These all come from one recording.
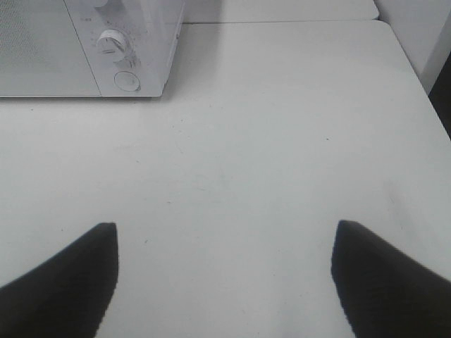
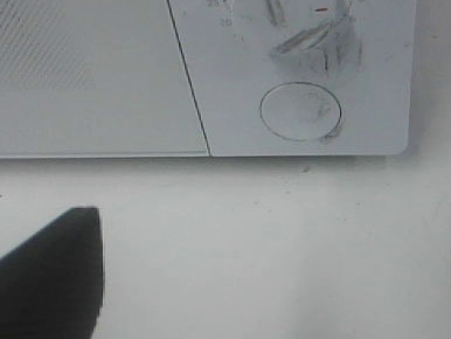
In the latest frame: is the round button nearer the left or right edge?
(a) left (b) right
b
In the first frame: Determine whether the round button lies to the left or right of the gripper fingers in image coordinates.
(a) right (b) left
b
